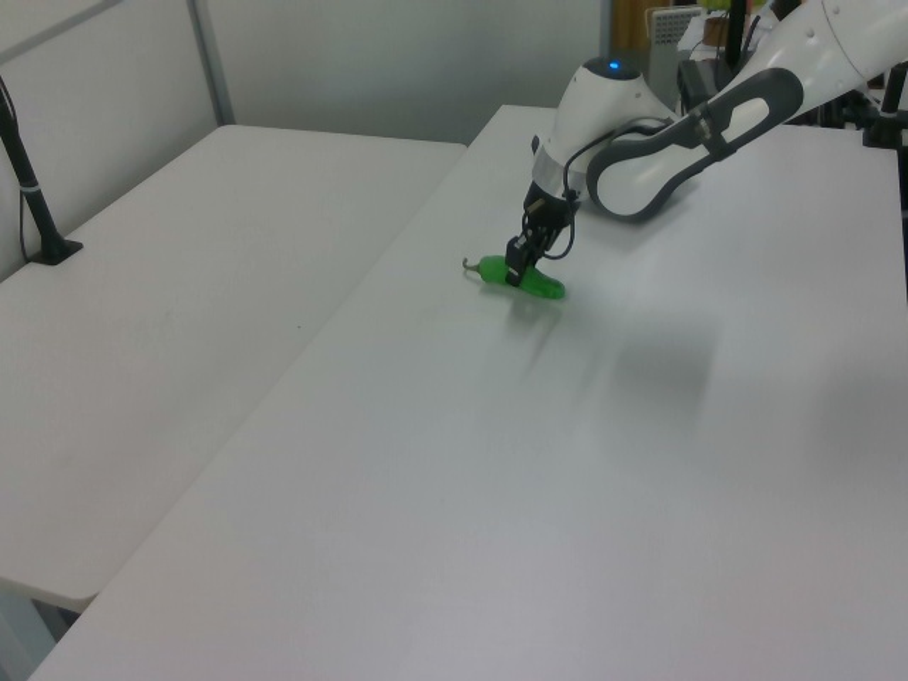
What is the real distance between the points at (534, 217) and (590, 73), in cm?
21.9
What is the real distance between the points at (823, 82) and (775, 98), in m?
0.054
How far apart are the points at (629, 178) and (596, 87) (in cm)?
13.2
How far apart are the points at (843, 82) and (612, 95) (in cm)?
25.9
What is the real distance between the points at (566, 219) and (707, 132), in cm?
27.6
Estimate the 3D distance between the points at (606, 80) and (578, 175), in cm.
13.2
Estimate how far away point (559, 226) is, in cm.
120.3
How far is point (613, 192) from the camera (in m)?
1.022
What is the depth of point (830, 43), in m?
0.904
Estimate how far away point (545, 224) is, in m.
1.200
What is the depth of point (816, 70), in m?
0.918
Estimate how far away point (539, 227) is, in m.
1.209
